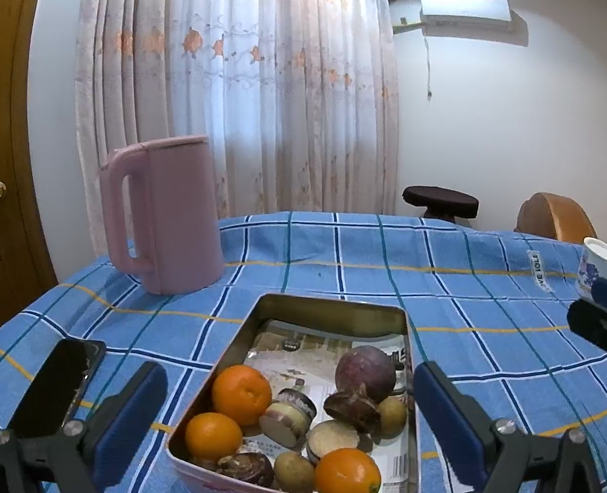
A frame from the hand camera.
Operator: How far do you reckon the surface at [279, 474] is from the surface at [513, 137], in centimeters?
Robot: 277.6
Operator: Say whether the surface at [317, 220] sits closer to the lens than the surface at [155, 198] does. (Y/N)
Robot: N
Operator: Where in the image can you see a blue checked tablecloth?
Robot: [346, 257]
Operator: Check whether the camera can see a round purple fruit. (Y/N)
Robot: Y
